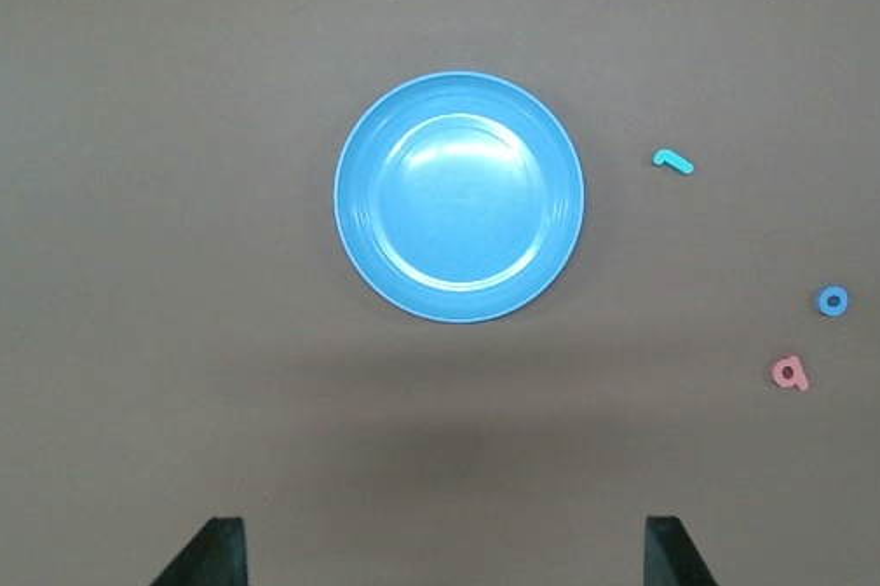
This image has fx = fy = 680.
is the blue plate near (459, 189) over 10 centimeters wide Yes
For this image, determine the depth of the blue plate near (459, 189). Roughly 549 millimeters
